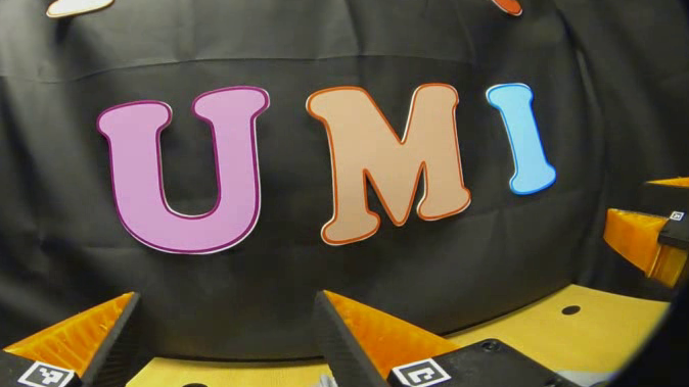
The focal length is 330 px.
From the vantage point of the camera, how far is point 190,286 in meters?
0.527

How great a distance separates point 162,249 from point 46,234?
241 mm

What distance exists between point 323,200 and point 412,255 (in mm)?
233

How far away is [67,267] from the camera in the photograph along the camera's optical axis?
443mm

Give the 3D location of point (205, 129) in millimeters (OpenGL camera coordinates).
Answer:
(-235, 125, -513)

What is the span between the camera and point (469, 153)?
657mm

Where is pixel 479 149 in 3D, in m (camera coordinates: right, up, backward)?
(0.299, 0.091, -0.661)

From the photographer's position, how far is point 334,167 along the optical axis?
22.44 inches

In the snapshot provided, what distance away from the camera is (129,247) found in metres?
0.484

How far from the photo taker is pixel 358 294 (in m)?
0.625

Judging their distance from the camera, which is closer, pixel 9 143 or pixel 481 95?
pixel 9 143

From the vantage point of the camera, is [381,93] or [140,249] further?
[381,93]

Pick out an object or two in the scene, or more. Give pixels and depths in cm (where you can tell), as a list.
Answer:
- yellow wooden table (577, 327)
- black cloth wall (35, 117): 39.6 cm

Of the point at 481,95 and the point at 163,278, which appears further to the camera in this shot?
the point at 481,95

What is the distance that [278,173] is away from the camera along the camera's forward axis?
0.544 m

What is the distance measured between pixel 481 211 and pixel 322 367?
467mm

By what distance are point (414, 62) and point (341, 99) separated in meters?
0.204

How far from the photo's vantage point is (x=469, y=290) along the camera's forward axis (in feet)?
2.156
